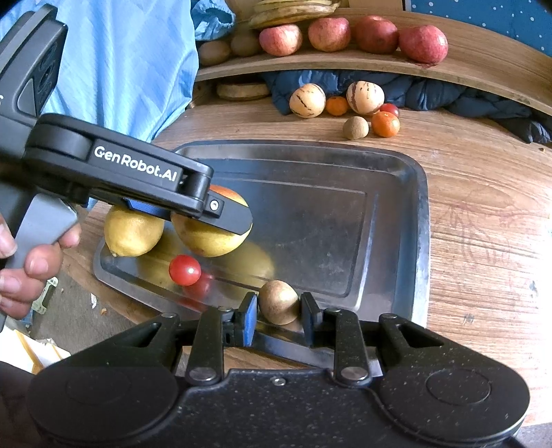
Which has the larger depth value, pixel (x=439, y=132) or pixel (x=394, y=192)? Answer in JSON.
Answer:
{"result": "pixel (x=439, y=132)"}
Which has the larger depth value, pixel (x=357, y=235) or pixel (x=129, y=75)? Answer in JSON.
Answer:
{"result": "pixel (x=129, y=75)"}
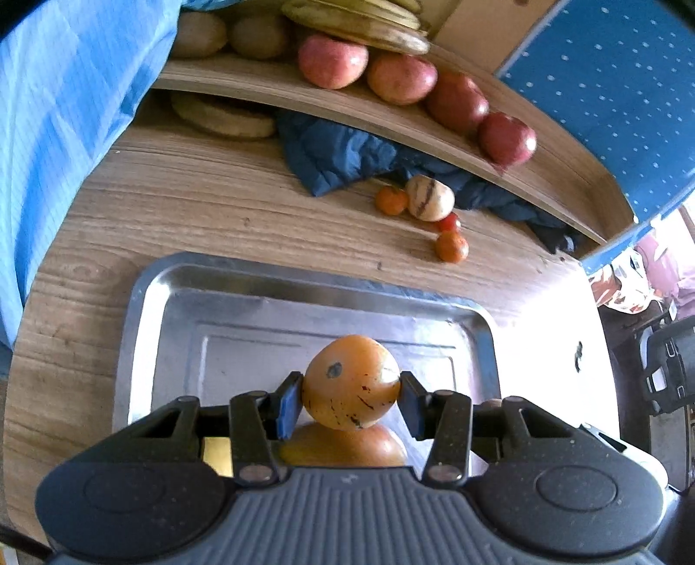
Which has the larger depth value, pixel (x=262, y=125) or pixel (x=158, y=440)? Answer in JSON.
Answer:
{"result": "pixel (x=262, y=125)"}
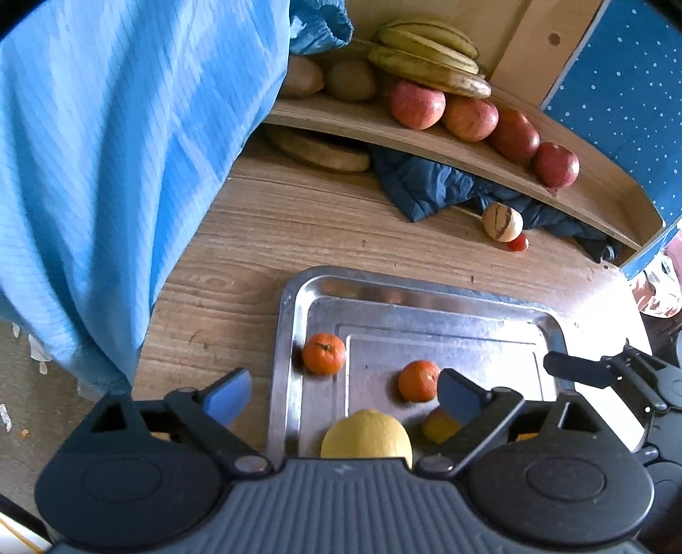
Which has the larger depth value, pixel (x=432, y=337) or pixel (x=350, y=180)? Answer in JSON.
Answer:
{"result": "pixel (x=350, y=180)"}
